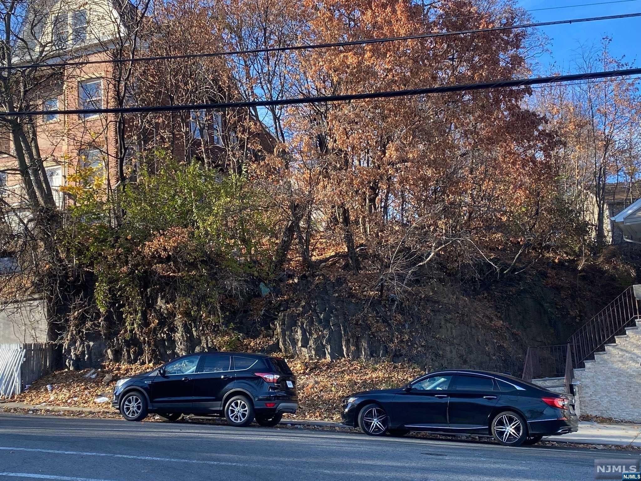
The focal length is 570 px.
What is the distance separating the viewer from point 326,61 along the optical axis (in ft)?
52.9

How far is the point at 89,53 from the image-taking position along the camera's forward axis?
69.1ft

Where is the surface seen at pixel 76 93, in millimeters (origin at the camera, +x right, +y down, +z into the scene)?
(-9738, -5845, 22891)

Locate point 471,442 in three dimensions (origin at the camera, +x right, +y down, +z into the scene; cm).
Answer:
(306, 408, 1162)

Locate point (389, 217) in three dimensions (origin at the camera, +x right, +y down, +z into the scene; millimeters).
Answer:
(2204, -748, 18422)

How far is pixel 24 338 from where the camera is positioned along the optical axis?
19.5 meters

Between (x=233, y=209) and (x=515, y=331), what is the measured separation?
1145cm

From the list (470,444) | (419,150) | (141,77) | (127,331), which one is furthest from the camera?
(141,77)

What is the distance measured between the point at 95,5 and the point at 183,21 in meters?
4.23

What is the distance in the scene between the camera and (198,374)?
12703 millimetres

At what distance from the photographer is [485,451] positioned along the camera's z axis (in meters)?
9.88

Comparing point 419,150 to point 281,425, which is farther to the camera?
point 419,150

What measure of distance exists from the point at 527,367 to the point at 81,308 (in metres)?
14.9

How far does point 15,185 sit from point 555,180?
20.8 m

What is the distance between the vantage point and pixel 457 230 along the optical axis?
61.8 feet

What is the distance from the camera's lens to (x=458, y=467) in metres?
8.13

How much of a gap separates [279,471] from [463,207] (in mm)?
13288

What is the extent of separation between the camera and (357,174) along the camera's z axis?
52.8 ft

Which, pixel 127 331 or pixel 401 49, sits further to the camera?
pixel 127 331

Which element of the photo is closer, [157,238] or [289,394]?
[289,394]

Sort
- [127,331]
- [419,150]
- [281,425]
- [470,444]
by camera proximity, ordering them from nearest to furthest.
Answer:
[470,444]
[281,425]
[419,150]
[127,331]

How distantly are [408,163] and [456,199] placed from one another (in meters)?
3.72

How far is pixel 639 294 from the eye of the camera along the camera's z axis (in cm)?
1795
